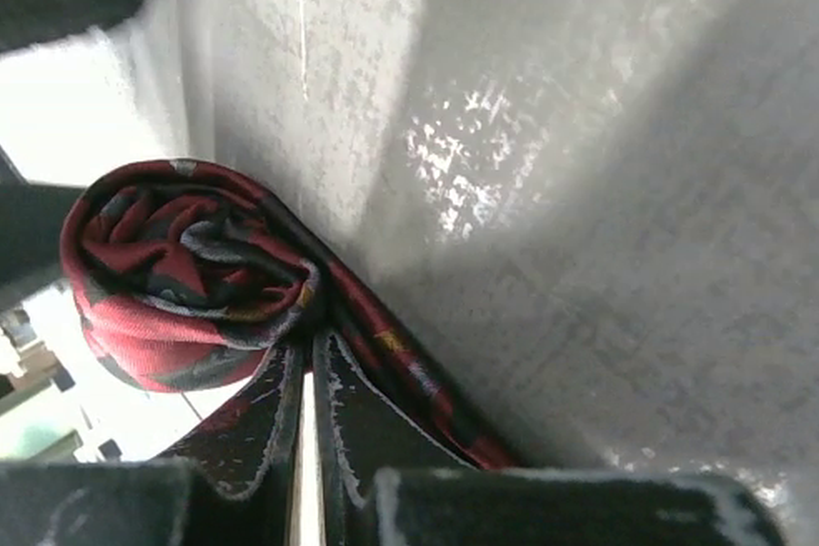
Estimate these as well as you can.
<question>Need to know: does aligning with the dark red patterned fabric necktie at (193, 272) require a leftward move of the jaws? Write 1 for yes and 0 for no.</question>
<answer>1</answer>
